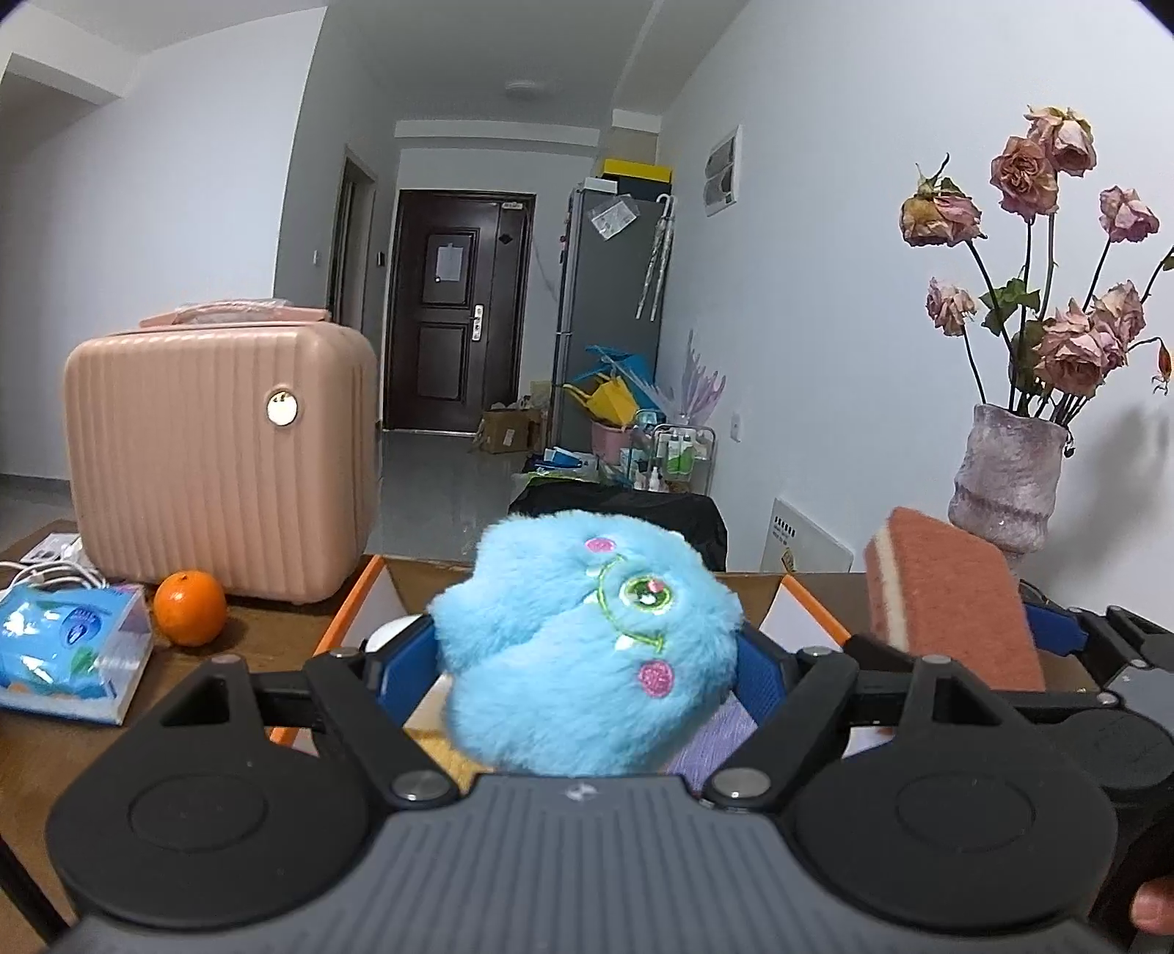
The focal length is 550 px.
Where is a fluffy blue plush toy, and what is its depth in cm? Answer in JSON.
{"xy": [588, 646], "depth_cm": 12.1}
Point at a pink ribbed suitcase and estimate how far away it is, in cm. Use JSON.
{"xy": [213, 463], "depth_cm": 36.0}
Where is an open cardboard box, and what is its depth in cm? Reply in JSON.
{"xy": [367, 595], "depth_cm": 34.1}
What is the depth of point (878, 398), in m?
1.050
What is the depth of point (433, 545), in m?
2.541
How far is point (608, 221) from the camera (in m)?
2.668
